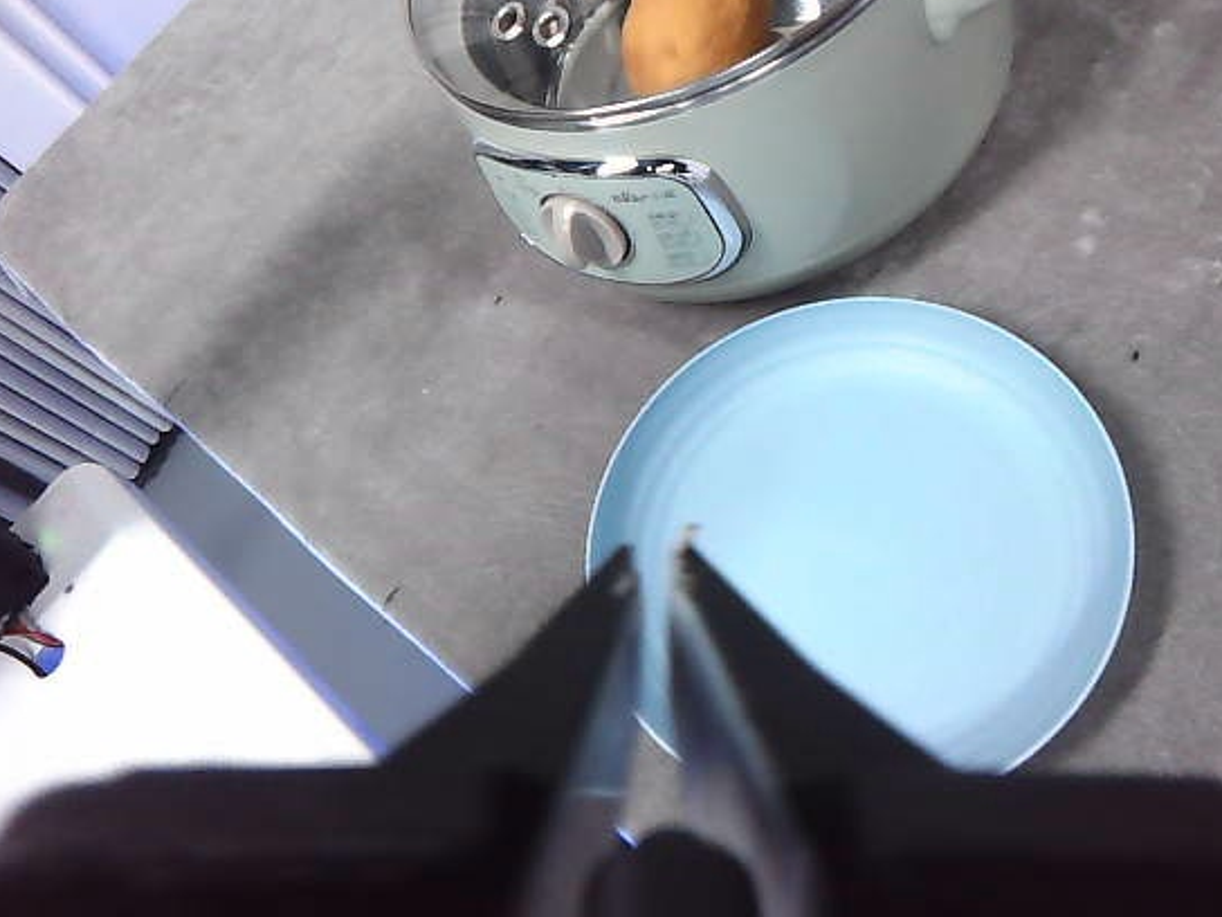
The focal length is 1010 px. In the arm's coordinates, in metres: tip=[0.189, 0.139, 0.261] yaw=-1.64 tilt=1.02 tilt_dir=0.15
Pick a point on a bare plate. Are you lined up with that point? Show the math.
Bare plate: pixel (996, 403)
Where the gripper would land if it went straight down: (896, 882)
Offset right in the image: about 0.061 m
Offset up in the image: about 0.162 m
Image right, in the arm's axes = (cos(yaw), sin(yaw)) = (cos(-1.64), sin(-1.64)) = (-0.069, -0.998)
Image up, in the arm's axes = (-sin(yaw), cos(yaw)) = (0.998, -0.069)
Move = offset right * image right + offset up * image up = 0.061 * (-0.069, -0.998) + 0.162 * (0.998, -0.069) = (0.157, -0.072) m
Goal = tip + move = (0.189, 0.139) + (0.157, -0.072) = (0.346, 0.067) m
Length of the move = sqrt(0.157^2 + (-0.072)^2) = 0.173 m
Lined up (within 0.02 m)? 0.173 >= 0.02, so no
